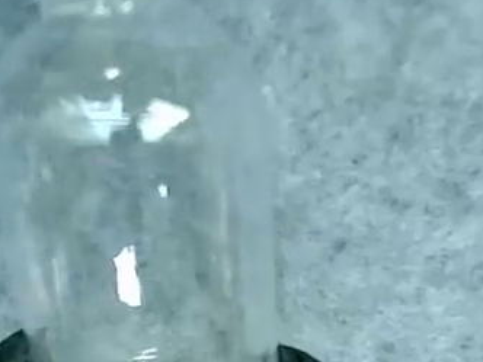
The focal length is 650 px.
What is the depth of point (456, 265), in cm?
12.2
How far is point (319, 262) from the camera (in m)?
0.123
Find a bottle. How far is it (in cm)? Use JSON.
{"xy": [128, 125], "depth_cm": 10.5}
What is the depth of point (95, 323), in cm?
12.3
